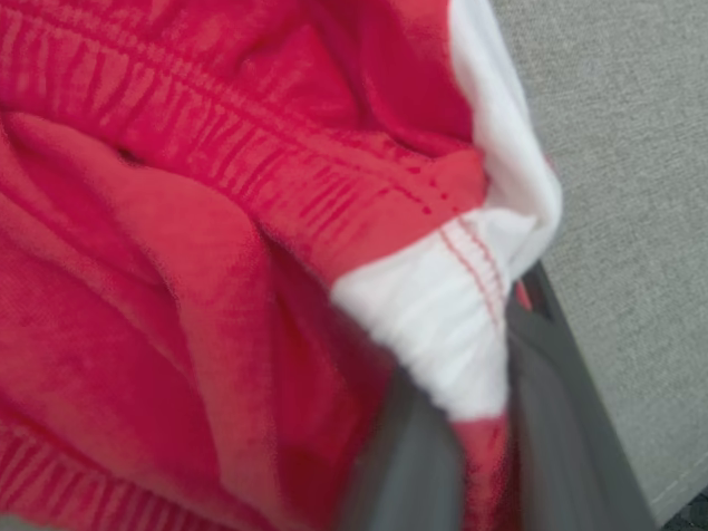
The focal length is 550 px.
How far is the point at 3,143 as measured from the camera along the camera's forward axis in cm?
10.3

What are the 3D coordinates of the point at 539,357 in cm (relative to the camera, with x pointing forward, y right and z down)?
(7.2, 2.5, 1.3)

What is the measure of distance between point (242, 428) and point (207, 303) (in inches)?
0.84

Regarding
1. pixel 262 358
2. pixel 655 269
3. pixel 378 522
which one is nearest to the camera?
pixel 378 522

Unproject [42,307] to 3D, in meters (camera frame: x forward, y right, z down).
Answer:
(0.103, -0.051, 0.006)

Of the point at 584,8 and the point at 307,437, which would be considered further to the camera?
the point at 584,8

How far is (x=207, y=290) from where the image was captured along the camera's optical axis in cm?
9.9

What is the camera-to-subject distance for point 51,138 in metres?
0.10

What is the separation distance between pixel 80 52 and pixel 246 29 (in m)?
0.03

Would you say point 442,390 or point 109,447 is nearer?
point 442,390

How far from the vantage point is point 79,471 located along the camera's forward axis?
10.3cm

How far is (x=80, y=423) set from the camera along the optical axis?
0.10 metres

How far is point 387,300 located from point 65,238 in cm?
5.9

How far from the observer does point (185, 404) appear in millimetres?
104

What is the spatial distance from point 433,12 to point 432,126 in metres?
0.02

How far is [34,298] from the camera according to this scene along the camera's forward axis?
0.10 meters

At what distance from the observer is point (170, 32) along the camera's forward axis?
10.7 cm

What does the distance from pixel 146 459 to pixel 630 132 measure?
0.469 ft

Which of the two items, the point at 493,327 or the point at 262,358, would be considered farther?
the point at 262,358

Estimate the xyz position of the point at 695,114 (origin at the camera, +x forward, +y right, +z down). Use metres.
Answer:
(0.157, 0.111, -0.049)

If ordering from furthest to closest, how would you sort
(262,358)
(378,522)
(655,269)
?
(655,269)
(262,358)
(378,522)

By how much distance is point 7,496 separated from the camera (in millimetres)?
101

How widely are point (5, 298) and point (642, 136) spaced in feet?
0.51
